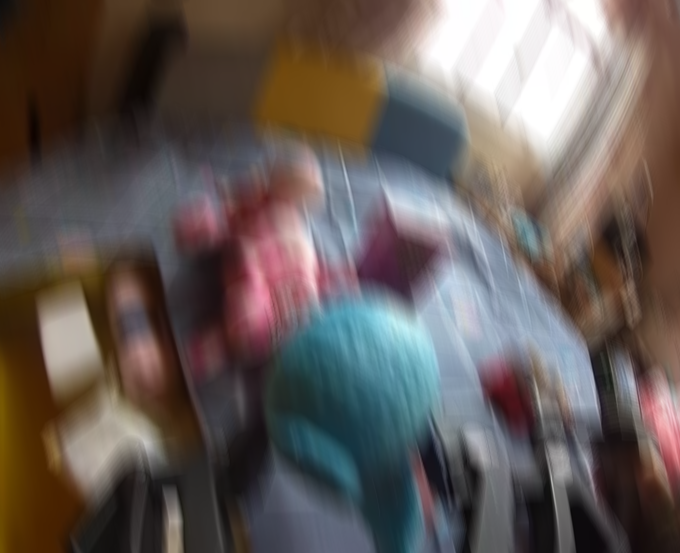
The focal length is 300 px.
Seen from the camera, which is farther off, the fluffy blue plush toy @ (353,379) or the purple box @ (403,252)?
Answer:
the purple box
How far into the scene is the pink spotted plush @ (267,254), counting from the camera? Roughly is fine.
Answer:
26 cm
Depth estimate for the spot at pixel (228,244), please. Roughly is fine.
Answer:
38 cm
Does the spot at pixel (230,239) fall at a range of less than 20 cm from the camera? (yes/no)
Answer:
no
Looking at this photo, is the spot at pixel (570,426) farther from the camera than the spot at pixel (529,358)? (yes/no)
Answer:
no
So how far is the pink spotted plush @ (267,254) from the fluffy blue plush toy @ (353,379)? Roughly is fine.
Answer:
20 cm
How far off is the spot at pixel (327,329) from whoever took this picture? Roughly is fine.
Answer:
8 cm
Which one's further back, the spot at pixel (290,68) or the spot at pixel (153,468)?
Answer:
the spot at pixel (290,68)
